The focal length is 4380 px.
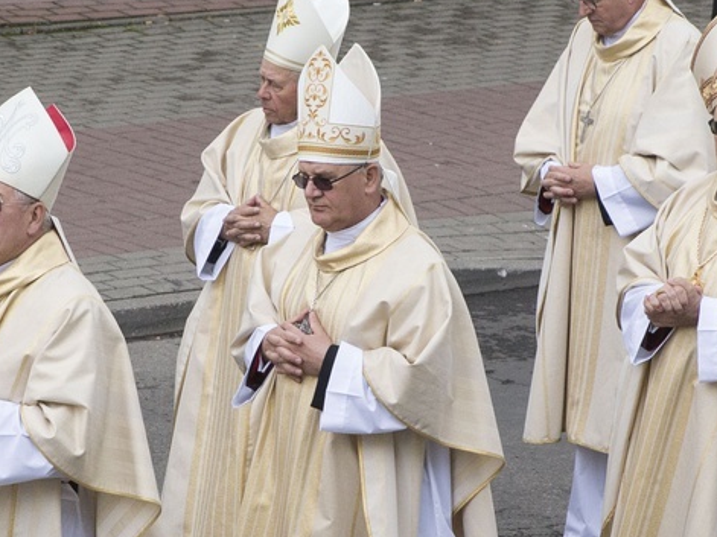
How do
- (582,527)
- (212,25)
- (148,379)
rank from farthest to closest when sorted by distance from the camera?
(212,25)
(148,379)
(582,527)

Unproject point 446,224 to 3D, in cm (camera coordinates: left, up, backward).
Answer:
(-47, 23, -2316)

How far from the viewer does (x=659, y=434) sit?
474 inches

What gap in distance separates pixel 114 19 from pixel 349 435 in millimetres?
21500

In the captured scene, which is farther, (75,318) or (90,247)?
(90,247)

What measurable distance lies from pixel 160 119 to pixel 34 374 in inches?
676

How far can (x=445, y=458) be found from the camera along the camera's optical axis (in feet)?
37.5

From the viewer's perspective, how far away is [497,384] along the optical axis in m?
19.0

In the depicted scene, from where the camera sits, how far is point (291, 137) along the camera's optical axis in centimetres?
1401

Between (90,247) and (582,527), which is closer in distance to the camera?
(582,527)

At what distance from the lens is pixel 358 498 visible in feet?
36.9

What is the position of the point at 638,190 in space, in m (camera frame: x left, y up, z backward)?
(-0.93, 0.26, -14.64)

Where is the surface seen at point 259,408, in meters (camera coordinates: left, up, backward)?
(0.26, -0.37, -11.70)

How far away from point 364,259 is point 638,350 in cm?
119

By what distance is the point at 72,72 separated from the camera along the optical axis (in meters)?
29.5

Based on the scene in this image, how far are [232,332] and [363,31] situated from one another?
60.5 feet

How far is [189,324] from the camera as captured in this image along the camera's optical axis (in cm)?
1451

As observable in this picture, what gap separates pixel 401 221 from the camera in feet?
37.5

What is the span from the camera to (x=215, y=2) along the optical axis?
33818mm

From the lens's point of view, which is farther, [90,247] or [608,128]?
[90,247]

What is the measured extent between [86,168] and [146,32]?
7.13 metres

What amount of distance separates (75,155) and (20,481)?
50.6ft

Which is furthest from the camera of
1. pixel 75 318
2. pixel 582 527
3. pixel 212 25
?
pixel 212 25
